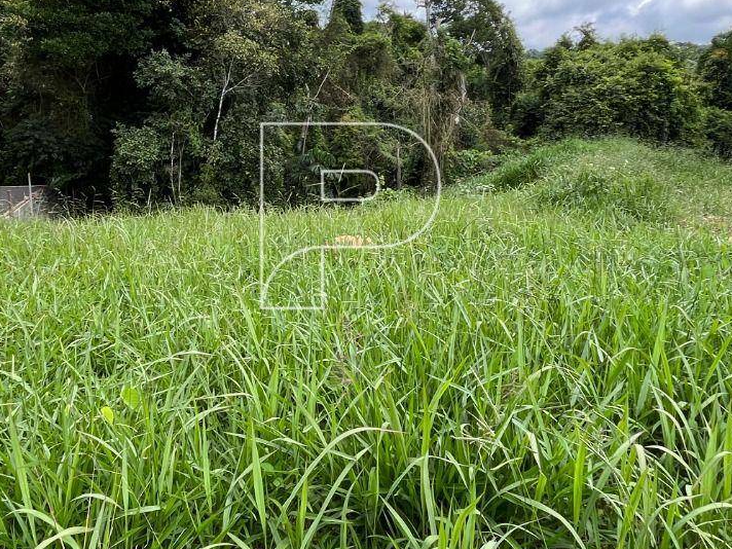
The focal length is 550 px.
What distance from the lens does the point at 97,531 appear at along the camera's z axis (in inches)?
45.1

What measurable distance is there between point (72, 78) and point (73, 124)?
1.10 metres

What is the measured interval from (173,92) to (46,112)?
14.4 ft

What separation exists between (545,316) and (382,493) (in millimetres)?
1028

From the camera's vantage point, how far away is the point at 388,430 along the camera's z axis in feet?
4.64

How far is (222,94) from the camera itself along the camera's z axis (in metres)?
10.4

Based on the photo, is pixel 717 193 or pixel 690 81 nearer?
pixel 717 193

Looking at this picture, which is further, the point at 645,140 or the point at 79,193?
the point at 645,140

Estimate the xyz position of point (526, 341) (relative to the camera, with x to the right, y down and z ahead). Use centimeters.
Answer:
(51, 19, 193)

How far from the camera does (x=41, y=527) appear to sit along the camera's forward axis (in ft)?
4.19

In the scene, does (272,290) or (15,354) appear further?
(272,290)

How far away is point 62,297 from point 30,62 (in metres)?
10.6

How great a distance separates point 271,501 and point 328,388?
1.26 feet

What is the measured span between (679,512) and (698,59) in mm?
27007

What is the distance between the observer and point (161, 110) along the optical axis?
34.0ft

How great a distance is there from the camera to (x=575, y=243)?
3400 mm

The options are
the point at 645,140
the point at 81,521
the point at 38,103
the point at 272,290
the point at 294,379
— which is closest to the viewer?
the point at 81,521

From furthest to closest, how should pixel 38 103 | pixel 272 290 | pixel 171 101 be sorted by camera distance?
1. pixel 38 103
2. pixel 171 101
3. pixel 272 290

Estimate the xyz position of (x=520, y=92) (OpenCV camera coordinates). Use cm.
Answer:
(555, -678, 1992)

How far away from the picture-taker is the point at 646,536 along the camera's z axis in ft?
4.08

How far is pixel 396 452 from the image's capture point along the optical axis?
144 cm

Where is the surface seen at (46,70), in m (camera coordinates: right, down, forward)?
(-6.58, -4.18, 10.16)

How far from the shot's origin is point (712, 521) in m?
1.30
